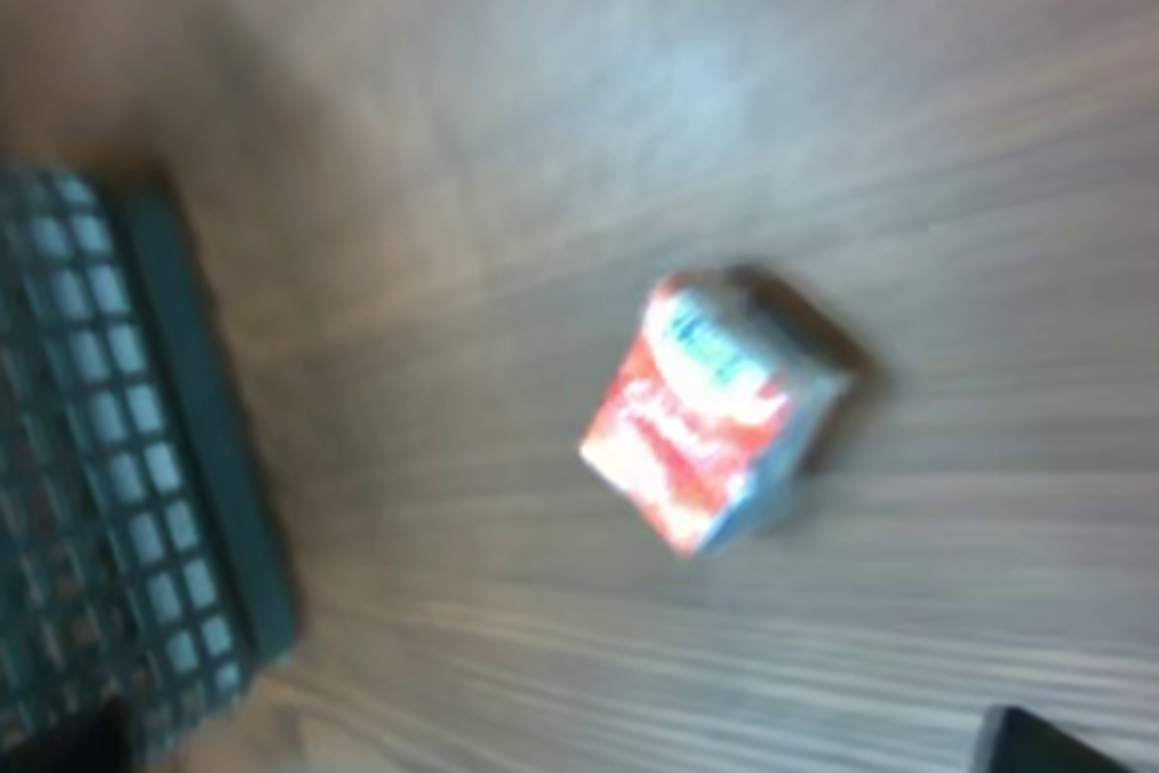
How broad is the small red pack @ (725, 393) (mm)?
About 57 millimetres.
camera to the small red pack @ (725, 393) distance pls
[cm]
The camera is 25.3 centimetres from the small red pack @ (725, 393).
